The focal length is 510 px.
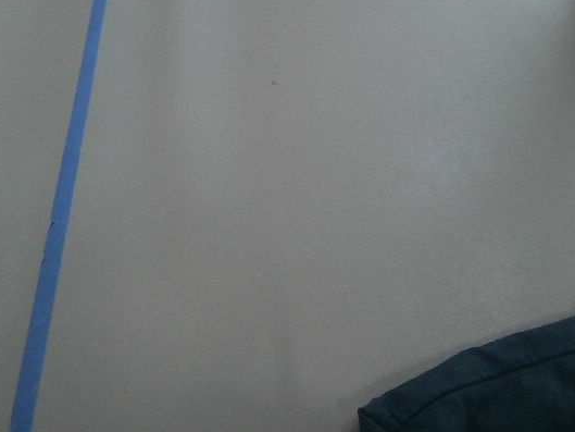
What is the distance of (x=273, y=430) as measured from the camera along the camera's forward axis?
22.1 cm

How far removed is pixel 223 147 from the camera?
0.984ft

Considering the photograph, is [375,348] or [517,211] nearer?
[375,348]

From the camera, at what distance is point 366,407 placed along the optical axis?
0.723ft

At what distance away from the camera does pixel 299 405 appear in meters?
0.227

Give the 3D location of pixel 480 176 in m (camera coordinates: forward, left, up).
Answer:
(0.291, -0.110, 0.022)

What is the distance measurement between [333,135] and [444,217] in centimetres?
8.0

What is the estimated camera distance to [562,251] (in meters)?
0.269

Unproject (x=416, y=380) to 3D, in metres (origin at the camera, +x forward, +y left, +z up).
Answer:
(0.227, -0.058, -0.074)

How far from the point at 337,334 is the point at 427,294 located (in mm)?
51

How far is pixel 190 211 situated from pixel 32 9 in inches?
8.31

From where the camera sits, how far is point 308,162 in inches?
11.62

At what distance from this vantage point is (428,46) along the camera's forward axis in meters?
0.344

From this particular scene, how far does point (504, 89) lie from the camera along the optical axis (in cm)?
32.5

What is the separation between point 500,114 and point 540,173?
0.046 metres

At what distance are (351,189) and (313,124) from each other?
5.1 cm

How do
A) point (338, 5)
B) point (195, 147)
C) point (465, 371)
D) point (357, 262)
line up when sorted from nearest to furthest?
point (465, 371), point (357, 262), point (195, 147), point (338, 5)

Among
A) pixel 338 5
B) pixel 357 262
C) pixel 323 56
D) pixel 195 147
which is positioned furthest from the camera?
pixel 338 5

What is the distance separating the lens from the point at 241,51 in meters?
0.340

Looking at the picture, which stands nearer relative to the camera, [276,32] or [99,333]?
[99,333]

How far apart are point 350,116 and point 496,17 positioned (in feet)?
0.453

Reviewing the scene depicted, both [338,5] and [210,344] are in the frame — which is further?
[338,5]

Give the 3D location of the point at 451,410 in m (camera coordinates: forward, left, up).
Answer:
(0.217, -0.071, -0.084)
